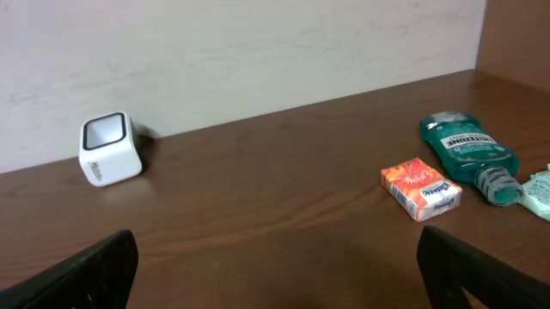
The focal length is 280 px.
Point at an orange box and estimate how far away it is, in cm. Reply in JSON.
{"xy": [422, 189], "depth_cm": 30.2}
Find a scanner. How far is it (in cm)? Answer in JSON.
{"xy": [109, 149], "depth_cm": 44.1}
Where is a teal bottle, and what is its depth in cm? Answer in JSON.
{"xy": [472, 154], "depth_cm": 32.4}
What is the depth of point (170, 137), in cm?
59.5
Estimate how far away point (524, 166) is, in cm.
33.8
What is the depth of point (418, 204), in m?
0.290
